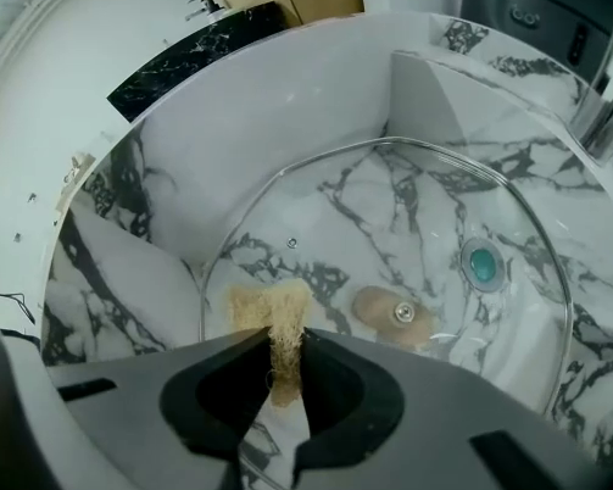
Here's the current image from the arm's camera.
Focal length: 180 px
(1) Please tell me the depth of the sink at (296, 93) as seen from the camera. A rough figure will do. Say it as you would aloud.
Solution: One hundred twenty-six millimetres.
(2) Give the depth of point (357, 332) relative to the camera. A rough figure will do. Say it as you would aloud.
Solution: One hundred fifty-nine millimetres.
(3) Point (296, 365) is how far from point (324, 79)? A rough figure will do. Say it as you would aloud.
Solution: Two hundred sixteen millimetres.
